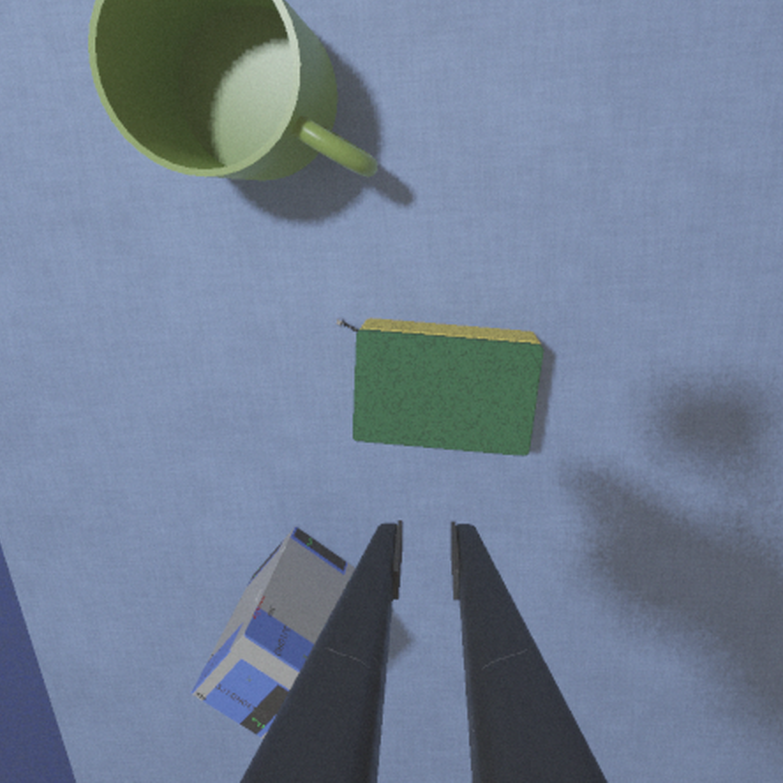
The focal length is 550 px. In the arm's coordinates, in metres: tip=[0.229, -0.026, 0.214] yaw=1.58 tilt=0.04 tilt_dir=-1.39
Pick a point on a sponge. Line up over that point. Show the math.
Sponge: pixel (445, 387)
Going straight down, the gripper lands at: (443, 320)
Offset right in the image ≈ 0.003 m
Offset up in the image ≈ -0.029 m
Image right, in the arm's axes = (cos(yaw), sin(yaw)) = (cos(1.58), sin(1.58)) = (-0.009, 1.000)
Image up, in the arm's axes = (-sin(yaw), cos(yaw)) = (-1.000, -0.009)
Move = offset right × image right + offset up × image up = 0.003 × (-0.009, 1.000) + (-0.029) × (-1.000, -0.009) = (0.029, 0.003) m
Target = tip + move = (0.229, -0.026) + (0.029, 0.003) = (0.258, -0.023) m
Length of the move = √(0.029² + 0.003²) = 0.029 m
Lined up before the move (within 0.02 m)? 0.029 ≥ 0.02, so no
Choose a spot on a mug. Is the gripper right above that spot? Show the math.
Mug: pixel (212, 66)
Going straight down, the gripper lands at: (443, 320)
Offset right in the image ≈ -0.125 m
Offset up in the image ≈ 0.137 m
Image right, in the arm's axes = (cos(yaw), sin(yaw)) = (cos(1.58), sin(1.58)) = (-0.009, 1.000)
Image up, in the arm's axes = (-sin(yaw), cos(yaw)) = (-1.000, -0.009)
Move = offset right × image right + offset up × image up = -0.125 × (-0.009, 1.000) + 0.137 × (-1.000, -0.009) = (-0.136, -0.126) m
Target = tip + move = (0.229, -0.026) + (-0.136, -0.126) = (0.093, -0.152) m
Length of the move = √((-0.136)² + (-0.126)²) = 0.185 m
Lined up (within 0.02 m)? 0.185 ≥ 0.02, so no
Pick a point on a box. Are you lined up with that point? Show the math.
Box: pixel (272, 632)
Going straight down, the gripper lands at: (443, 320)
Offset right in the image ≈ -0.087 m
Offset up in the image ≈ -0.153 m
Image right, in the arm's axes = (cos(yaw), sin(yaw)) = (cos(1.58), sin(1.58)) = (-0.009, 1.000)
Image up, in the arm's axes = (-sin(yaw), cos(yaw)) = (-1.000, -0.009)
Move = offset right × image right + offset up × image up = -0.087 × (-0.009, 1.000) + (-0.153) × (-1.000, -0.009) = (0.154, -0.086) m
Target = tip + move = (0.229, -0.026) + (0.154, -0.086) = (0.383, -0.112) m
Length of the move = √(0.154² + (-0.086)²) = 0.176 m
Lined up (within 0.02 m)? 0.176 ≥ 0.02, so no
